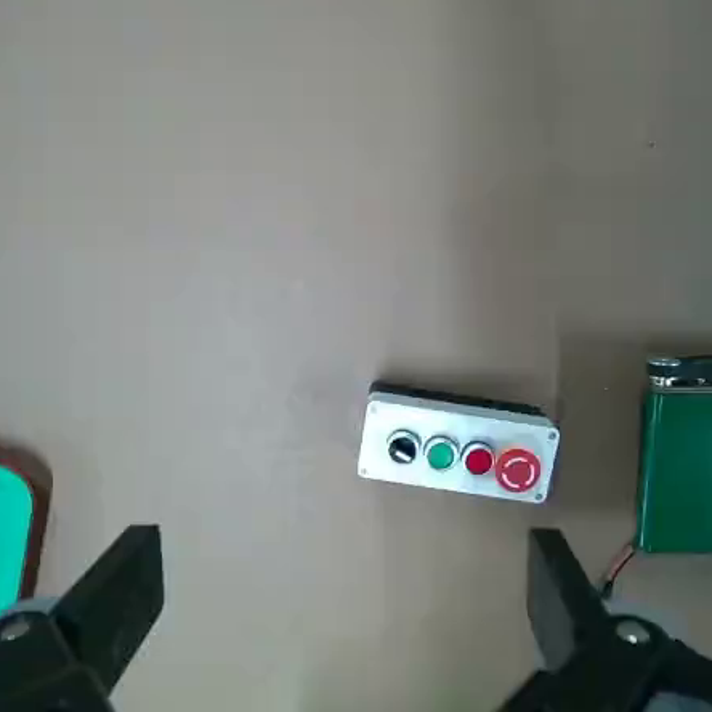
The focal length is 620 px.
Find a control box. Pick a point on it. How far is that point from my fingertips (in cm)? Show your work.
Where the fingertips would meet: pixel (349, 537), depth ≈ 15.6 cm
Control box: pixel (473, 446), depth ≈ 53.7 cm
Forward = object depth - fingertip depth = 53.7 - 15.6 = 38.1 cm
Right of the fingertips ≈ 8.7 cm
Down from the fingertips ≈ 4.5 cm
Total distance = √(forward² + right² + down²) = √(38.1² + 8.7² + 4.5²) = 39.3 cm
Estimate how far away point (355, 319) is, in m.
0.59
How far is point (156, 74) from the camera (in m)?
0.55
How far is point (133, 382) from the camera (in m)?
0.61
